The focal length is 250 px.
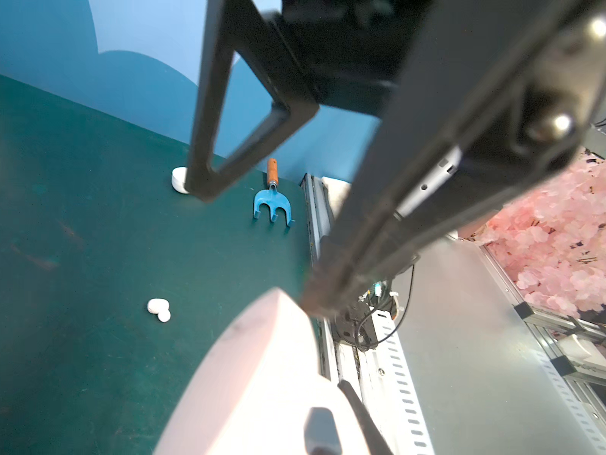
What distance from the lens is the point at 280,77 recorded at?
0.348ft

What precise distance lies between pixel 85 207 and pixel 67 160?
0.326 feet

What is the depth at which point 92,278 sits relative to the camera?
251mm

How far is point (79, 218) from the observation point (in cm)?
29.2

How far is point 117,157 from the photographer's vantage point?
396 mm

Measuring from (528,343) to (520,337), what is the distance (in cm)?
1.8

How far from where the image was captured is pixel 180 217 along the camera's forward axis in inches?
14.47

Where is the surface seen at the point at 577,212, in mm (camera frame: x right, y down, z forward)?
(643, -29, 696)

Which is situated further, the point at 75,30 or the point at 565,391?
the point at 565,391

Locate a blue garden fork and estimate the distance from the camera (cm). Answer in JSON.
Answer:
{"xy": [272, 205], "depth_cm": 47.8}

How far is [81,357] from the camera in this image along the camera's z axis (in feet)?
0.66

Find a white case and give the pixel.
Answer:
[178,179]

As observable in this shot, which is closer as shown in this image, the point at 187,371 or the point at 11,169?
the point at 187,371

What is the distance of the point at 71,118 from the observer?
0.41m

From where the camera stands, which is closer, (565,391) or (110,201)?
(110,201)

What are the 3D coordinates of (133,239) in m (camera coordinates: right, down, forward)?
(-0.220, 0.015, 0.307)

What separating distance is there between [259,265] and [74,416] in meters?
0.25

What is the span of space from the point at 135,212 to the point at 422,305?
0.50m

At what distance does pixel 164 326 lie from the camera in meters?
0.25
